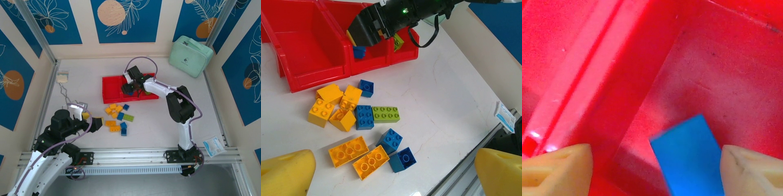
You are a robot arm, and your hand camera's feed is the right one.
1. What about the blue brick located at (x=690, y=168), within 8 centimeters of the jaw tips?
yes
